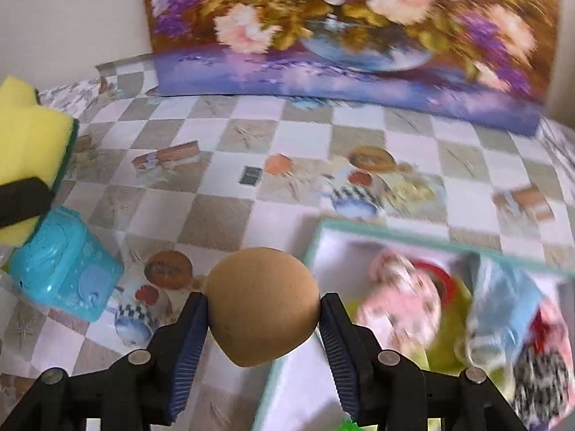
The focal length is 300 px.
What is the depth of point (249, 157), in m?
0.34
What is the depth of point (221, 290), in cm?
11.6
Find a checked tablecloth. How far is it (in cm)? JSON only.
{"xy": [204, 148], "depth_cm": 36.2}
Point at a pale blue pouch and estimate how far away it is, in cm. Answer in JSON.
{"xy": [502, 307], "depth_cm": 16.9}
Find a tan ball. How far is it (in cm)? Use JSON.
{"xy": [262, 307], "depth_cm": 11.2}
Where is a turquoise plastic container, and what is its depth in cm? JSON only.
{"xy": [62, 267], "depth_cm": 20.1}
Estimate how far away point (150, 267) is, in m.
0.28
